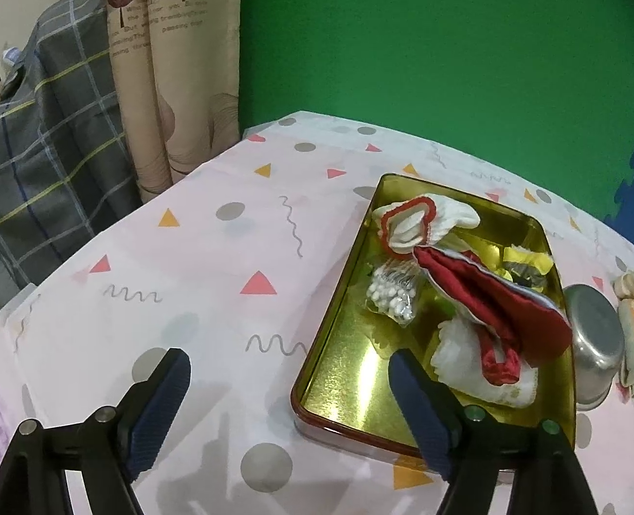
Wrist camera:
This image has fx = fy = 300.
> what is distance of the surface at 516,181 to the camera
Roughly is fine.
The depth is 39 cm.
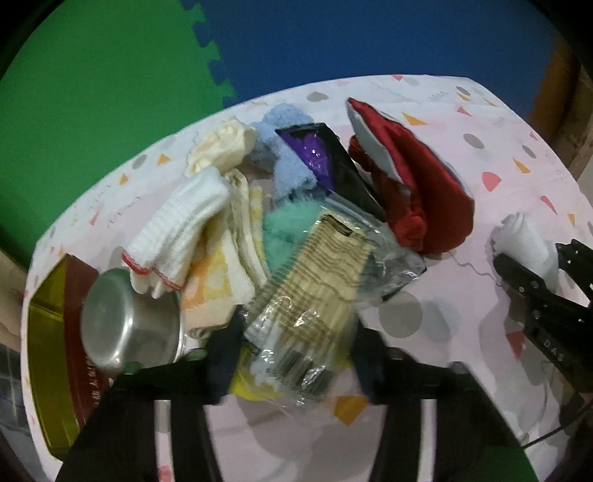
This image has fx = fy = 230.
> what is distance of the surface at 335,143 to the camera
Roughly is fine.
The depth is 16 cm.
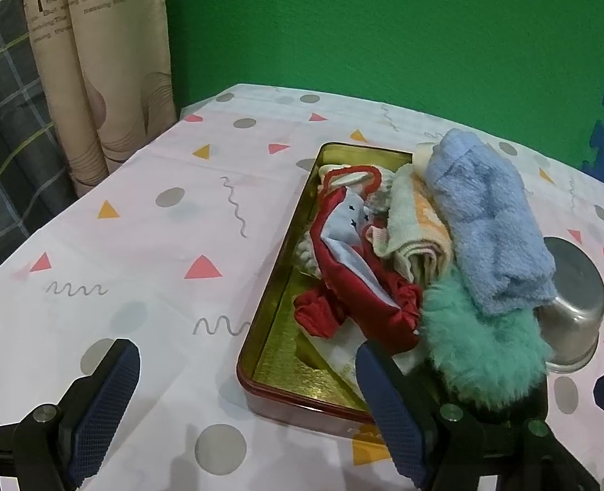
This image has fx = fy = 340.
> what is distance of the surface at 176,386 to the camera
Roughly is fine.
The depth is 19 cm.
